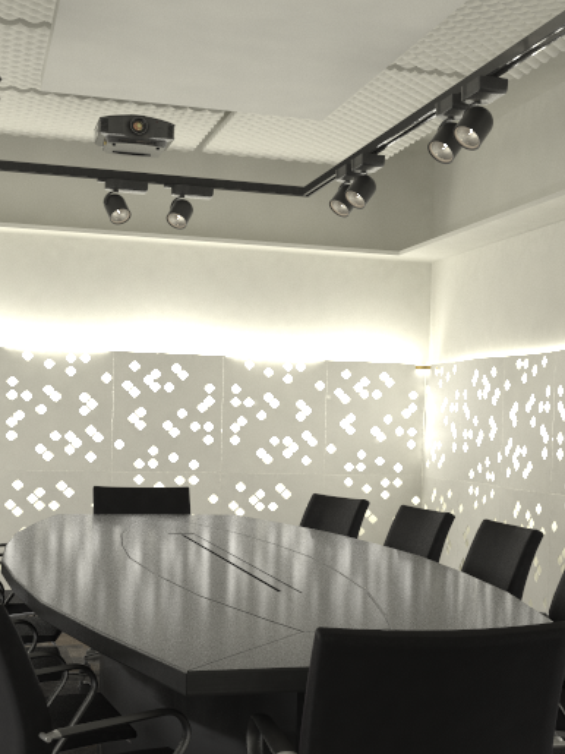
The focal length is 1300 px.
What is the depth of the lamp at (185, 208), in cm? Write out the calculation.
Endpoints: (171, 192), (214, 192)
Physical size ≈ 18.5 cm
Size in the image = 214 - 171 = 43 px
Distance from the camera = focal length · physical size / size in the image = 1300 · 18.5 / 43 = 559.3 cm
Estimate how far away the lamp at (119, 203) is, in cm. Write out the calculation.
Endpoints: (120, 179), (120, 225)
Physical size ≈ 19.3 cm
Size in the image = 225 - 179 = 46 px
Distance from the camera = focal length · physical size / size in the image = 1300 · 19.3 / 46 = 545.4 cm
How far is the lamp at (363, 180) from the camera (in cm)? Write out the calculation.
Endpoints: (377, 152), (352, 207)
Physical size ≈ 22.9 cm
Size in the image = √((377 - 352)² + (207 - 152)²) = 60 px
Distance from the camera = focal length · physical size / size in the image = 1300 · 22.9 / 60 = 496.2 cm
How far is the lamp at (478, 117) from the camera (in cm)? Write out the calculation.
Endpoints: (491, 75), (461, 146)
Physical size ≈ 22.9 cm
Size in the image = √((491 - 461)² + (146 - 75)²) = 77 px
Distance from the camera = focal length · physical size / size in the image = 1300 · 22.9 / 77 = 386.6 cm
